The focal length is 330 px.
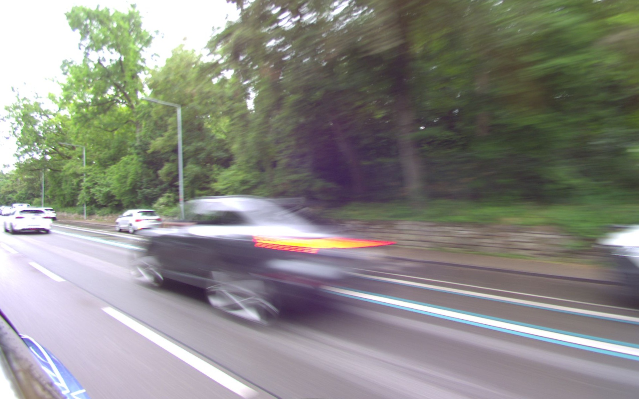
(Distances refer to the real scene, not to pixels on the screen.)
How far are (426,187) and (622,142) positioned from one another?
303 inches

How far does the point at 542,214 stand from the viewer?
994cm

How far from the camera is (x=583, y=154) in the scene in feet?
42.2

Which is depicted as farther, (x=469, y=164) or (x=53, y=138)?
(x=53, y=138)

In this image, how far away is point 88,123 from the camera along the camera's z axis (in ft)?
123

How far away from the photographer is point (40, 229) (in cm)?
1733

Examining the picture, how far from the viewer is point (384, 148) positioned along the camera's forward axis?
19.5 metres

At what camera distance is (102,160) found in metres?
36.9

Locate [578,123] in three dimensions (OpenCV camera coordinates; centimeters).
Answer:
(731, -201, 918)

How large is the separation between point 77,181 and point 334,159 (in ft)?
110

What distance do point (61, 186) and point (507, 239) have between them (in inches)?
2210

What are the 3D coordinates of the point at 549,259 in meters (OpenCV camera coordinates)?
(6.42, 1.62, 9.05)

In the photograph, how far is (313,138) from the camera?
17.7 metres

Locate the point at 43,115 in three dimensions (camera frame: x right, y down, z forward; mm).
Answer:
(-35438, -10498, 43396)

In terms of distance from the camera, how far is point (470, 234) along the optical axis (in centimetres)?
1141

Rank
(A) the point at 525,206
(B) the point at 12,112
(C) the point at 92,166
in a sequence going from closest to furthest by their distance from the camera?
(A) the point at 525,206 < (C) the point at 92,166 < (B) the point at 12,112

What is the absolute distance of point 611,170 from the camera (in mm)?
11361

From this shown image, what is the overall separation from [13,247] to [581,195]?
18858mm

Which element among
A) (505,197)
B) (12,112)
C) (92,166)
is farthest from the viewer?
(12,112)

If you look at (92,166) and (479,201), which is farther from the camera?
(92,166)

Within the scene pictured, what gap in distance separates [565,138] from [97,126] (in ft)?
157

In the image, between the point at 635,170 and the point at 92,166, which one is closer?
the point at 635,170

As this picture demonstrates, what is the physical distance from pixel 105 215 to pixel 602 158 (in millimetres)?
39214
